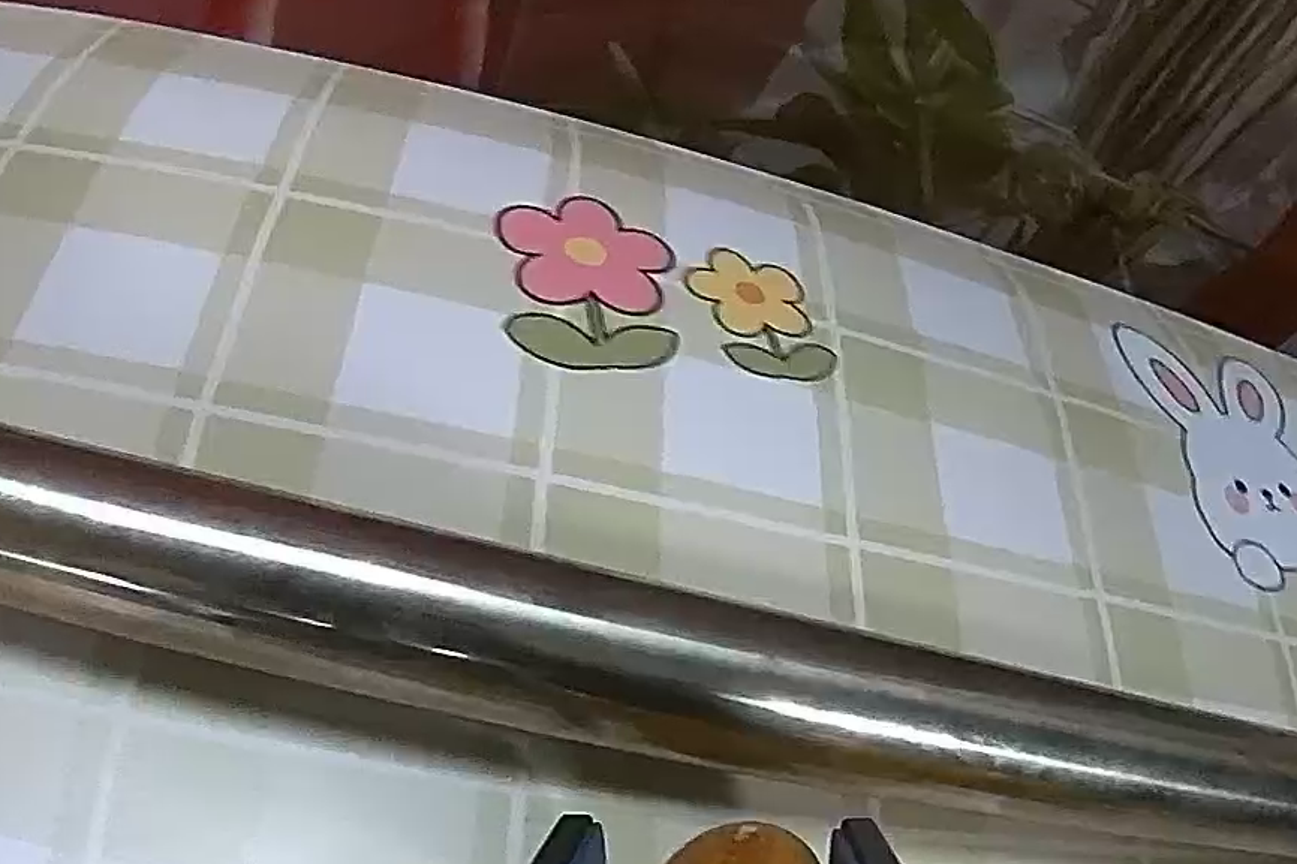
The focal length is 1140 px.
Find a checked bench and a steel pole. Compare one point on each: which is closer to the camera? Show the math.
Checked bench: pixel (132, 313), depth ≈ 17.6 cm
Steel pole: pixel (581, 614), depth ≈ 14.8 cm
Depths: 14.8 < 17.6
Closer to the camera: steel pole
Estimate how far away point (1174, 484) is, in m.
0.27
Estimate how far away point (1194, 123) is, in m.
0.44
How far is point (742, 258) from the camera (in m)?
0.25
